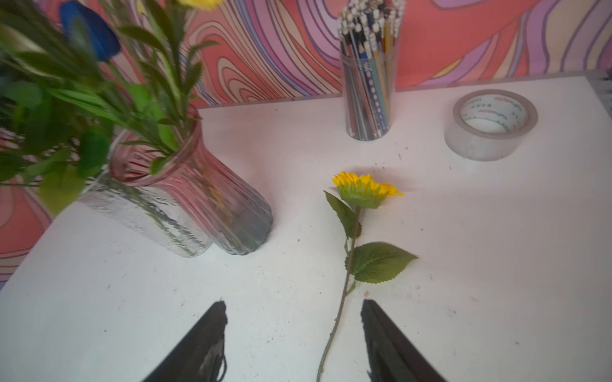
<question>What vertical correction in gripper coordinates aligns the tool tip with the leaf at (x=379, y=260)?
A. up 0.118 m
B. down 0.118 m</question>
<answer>B. down 0.118 m</answer>
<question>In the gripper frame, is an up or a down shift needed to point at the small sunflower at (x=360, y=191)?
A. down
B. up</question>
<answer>A. down</answer>
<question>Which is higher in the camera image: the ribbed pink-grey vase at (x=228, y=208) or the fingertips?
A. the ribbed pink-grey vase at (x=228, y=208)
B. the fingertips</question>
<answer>A. the ribbed pink-grey vase at (x=228, y=208)</answer>
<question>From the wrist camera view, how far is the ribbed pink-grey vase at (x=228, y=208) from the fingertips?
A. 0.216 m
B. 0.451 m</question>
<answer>A. 0.216 m</answer>
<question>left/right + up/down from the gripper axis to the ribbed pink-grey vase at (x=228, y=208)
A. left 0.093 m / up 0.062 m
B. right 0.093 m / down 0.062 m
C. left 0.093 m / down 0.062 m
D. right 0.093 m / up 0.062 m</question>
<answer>C. left 0.093 m / down 0.062 m</answer>
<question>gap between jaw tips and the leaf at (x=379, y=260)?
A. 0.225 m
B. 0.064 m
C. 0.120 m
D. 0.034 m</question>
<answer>A. 0.225 m</answer>
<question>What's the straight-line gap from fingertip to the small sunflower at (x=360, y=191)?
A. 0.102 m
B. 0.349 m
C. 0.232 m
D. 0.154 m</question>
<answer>C. 0.232 m</answer>
